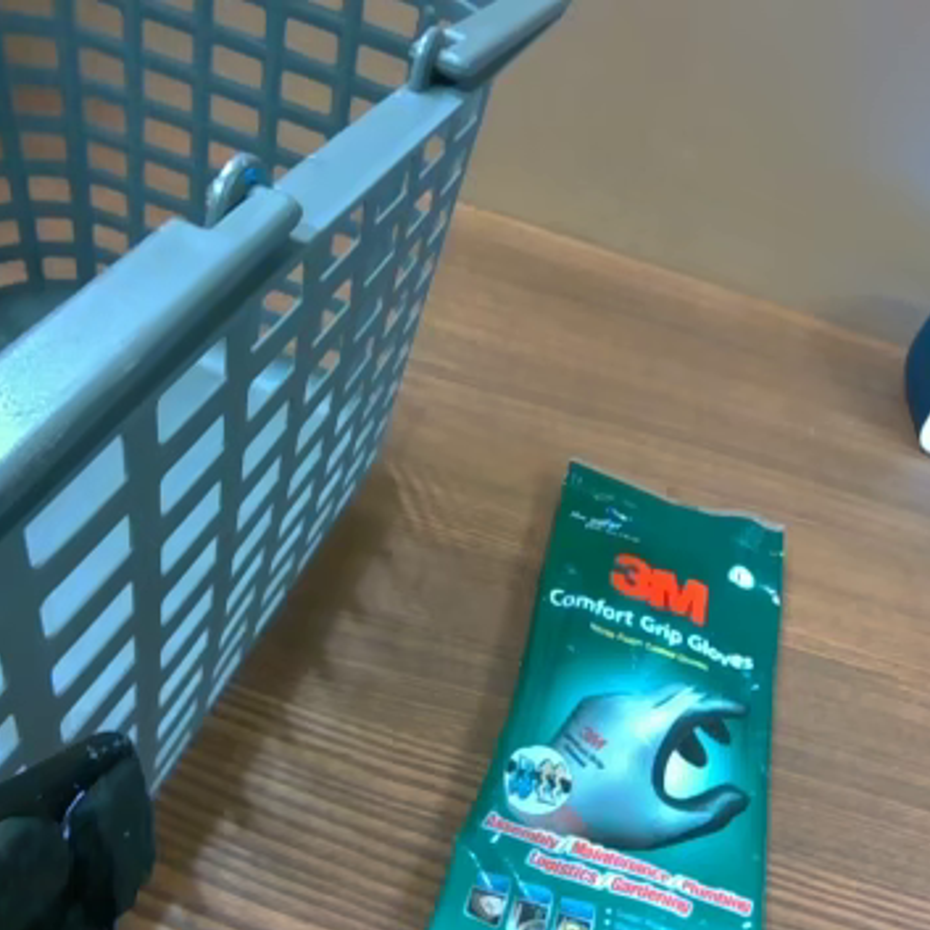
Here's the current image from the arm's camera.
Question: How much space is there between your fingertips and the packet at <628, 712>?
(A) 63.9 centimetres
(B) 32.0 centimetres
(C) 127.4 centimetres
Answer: B

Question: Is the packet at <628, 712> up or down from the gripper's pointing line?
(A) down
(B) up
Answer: A

